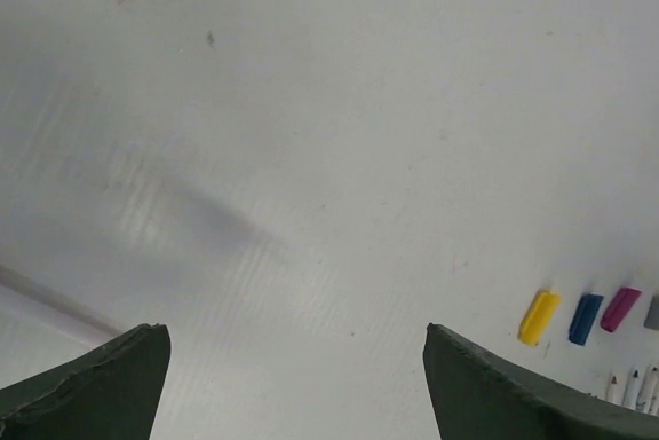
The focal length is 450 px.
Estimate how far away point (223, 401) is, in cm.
22.6
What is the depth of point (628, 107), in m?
0.313
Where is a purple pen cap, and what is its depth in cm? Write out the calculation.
Pixel: (627, 296)
Opposite edges: (604, 329), (632, 288)
Size in the image = √((632 - 604)² + (329 - 288)²) = 50 px
Actual size ≈ 4.1 cm
Distance = focal length × actual size / size in the image = 450 × 4.1 / 50 = 36.9 cm
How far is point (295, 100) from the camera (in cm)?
20.3
